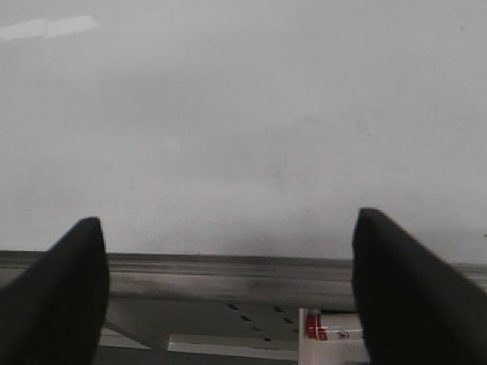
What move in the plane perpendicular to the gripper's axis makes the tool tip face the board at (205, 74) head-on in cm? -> Left: 0.8 cm and up: 1.3 cm
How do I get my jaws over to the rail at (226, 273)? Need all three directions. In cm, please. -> Left: 0.1 cm, down: 6.9 cm and forward: 8.3 cm
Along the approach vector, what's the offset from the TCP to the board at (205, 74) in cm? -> 9.1 cm
